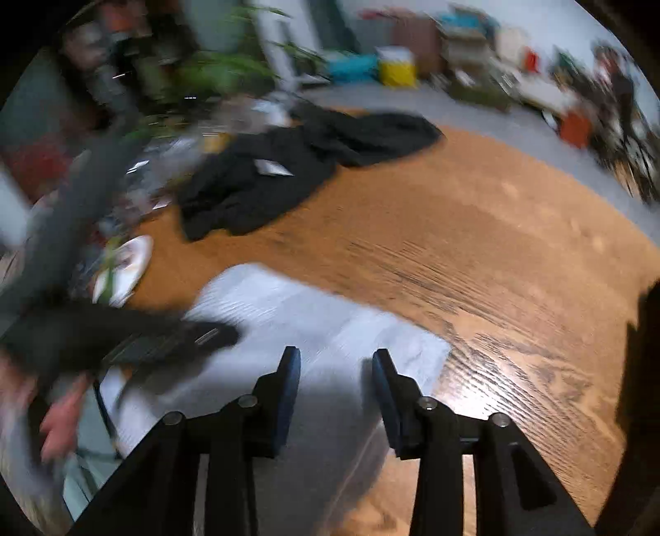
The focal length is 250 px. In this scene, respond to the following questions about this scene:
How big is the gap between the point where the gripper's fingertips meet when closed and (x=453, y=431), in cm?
7.9

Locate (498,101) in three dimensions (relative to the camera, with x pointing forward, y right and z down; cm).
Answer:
(112.4, 117.9, -130.0)

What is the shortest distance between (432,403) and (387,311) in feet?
0.486

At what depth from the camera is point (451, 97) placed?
135.7cm

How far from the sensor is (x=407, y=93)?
1.465 metres

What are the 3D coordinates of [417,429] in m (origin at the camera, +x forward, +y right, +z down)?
(0.065, 0.026, 0.045)

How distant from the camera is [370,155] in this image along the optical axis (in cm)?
34.6

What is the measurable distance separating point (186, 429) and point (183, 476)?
0.056ft

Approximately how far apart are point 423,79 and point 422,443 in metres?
2.558

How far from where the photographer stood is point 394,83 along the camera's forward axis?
5.129ft

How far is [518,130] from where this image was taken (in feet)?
3.448

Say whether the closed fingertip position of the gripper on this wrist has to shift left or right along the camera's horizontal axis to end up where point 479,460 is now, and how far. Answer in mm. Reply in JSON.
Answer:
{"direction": "right", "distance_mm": 44}

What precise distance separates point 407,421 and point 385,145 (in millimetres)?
381

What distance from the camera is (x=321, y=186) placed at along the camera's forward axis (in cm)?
32.6

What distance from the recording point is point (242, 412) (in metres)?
0.068

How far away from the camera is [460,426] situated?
65 millimetres

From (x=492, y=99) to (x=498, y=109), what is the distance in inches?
3.42

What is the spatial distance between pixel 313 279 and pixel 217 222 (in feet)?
0.578

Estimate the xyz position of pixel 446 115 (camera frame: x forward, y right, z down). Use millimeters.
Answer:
(1206, 716, -1073)

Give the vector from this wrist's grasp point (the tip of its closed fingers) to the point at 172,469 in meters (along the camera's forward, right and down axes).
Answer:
(-0.088, -0.042, 0.011)

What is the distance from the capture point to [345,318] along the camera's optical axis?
206 millimetres
